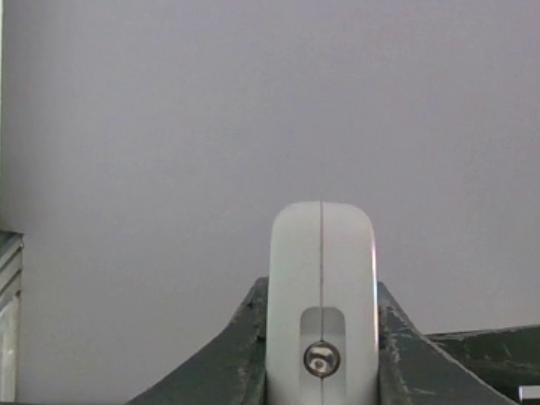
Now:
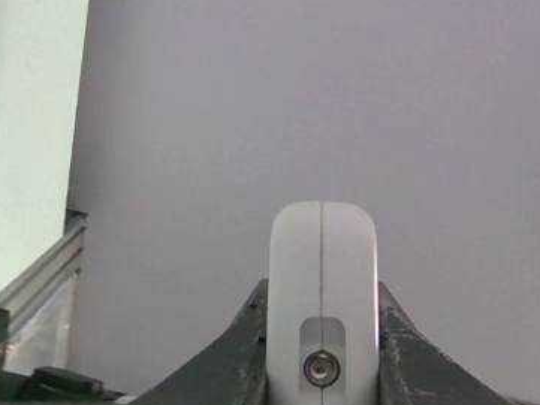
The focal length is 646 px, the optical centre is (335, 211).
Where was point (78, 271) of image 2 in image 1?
[18, 294]
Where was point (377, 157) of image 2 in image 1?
[317, 154]
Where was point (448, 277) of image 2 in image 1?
[397, 267]
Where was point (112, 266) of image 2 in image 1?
[55, 285]
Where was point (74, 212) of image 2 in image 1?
[8, 234]
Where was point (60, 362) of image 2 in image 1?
[8, 389]
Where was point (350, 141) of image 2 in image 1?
[289, 140]
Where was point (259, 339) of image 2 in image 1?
on the gripper
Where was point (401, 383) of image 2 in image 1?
on the gripper
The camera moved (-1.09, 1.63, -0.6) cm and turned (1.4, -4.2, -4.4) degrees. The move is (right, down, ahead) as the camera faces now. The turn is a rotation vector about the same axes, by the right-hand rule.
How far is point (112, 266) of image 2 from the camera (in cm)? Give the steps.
Same point in image 1: (55, 285)
Lens distortion: small
Without the rotation = (55, 285) rotated by (-1.4, 4.2, 4.4) degrees = (104, 279)
Disparity in y = 279 - 266 = 13 px
Pixels from centre = 279 - 211 = 68 px
Depth = (focal length * move down - pixels from centre * move ahead) / disparity = (646 * 1.63 - 68 * (-0.6)) / 13 = (1052.98 - (-40.8)) / 13 = 1093.78 / 13 = 84.1 cm
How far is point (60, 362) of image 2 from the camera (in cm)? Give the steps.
Same point in image 1: (8, 389)
Lens distortion: small
Without the rotation = (8, 389) rotated by (-1.4, 4.2, 4.4) degrees = (51, 376)
Disparity in y = 376 - 362 = 14 px
Pixels from centre = 376 - 211 = 165 px
Depth = (focal length * move down - pixels from centre * move ahead) / disparity = (646 * 1.63 - 165 * (-0.6)) / 14 = (1052.98 - (-99)) / 14 = 1151.98 / 14 = 82.3 cm
